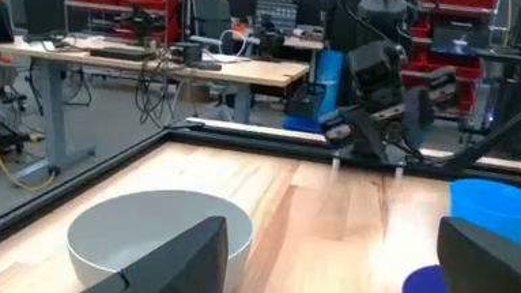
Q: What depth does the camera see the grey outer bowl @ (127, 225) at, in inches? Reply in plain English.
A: 17.0 in.
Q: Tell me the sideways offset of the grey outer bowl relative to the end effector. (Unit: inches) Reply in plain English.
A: That's 7.0 in left.
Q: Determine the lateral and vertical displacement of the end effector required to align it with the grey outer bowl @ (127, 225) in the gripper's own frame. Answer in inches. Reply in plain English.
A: Go 7.0 in left and 5.9 in down.
